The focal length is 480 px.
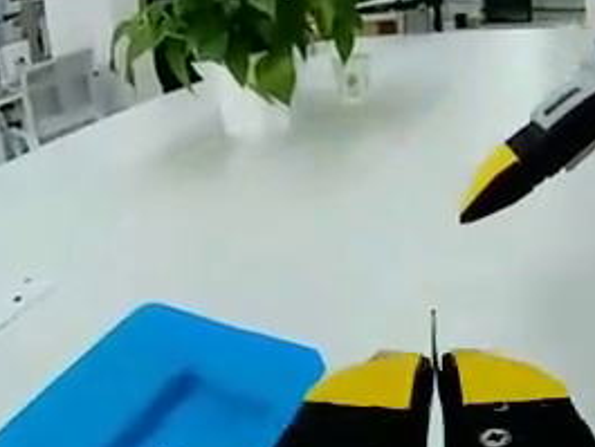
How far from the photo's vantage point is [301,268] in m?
0.369

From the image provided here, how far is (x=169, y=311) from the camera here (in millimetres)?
259

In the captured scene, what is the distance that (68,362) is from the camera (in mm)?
305

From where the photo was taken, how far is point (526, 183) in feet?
0.774

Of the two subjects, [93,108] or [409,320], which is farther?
[93,108]

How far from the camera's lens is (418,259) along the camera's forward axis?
348mm

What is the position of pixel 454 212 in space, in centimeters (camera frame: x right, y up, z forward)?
(13.6, 0.8, 39.7)

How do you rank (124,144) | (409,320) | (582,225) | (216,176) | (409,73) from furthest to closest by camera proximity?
(409,73) → (124,144) → (216,176) → (582,225) → (409,320)

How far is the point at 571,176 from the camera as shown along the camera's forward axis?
40.6 centimetres

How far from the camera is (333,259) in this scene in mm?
373

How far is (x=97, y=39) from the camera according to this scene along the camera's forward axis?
2856 millimetres

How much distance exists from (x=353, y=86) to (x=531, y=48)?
629 millimetres

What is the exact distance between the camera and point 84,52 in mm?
2301

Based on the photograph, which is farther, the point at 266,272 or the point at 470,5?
the point at 470,5

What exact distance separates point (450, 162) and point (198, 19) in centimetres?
38.0

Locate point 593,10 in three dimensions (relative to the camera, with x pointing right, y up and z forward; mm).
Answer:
(146, 106, 186)

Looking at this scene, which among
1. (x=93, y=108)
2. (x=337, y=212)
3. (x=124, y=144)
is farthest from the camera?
(x=93, y=108)

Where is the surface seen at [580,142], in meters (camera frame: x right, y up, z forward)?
(0.155, 0.042, 0.225)

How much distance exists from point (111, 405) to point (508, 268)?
0.273 metres

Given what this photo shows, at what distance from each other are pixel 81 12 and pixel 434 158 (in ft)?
10.453

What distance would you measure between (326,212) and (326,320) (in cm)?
15.9

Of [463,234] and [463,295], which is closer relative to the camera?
[463,295]

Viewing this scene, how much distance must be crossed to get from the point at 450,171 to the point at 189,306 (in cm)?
29.8
